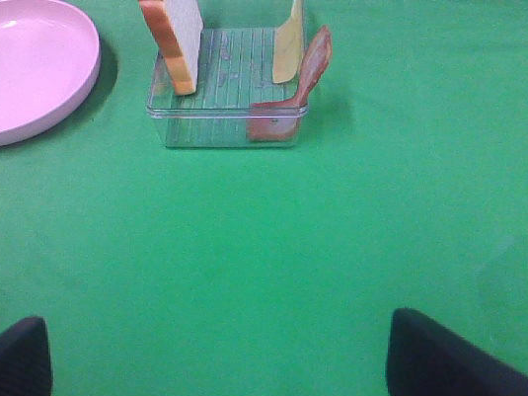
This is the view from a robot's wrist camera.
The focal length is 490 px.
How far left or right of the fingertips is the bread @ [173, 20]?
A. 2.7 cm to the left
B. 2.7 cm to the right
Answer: A.
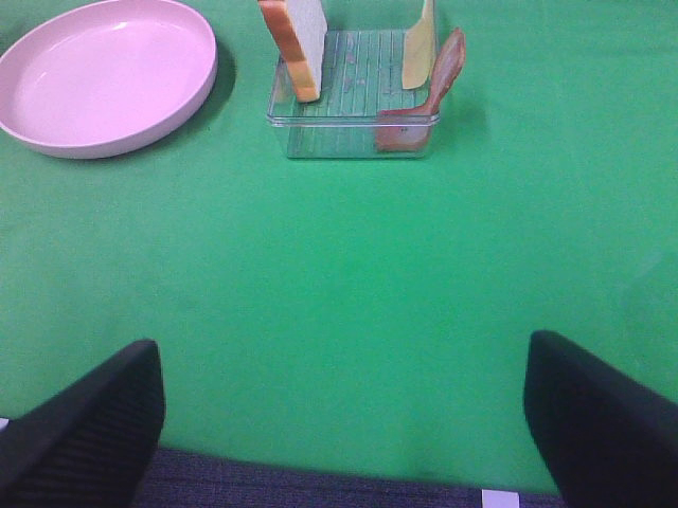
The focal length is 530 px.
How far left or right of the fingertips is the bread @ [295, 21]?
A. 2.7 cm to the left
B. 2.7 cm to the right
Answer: A.
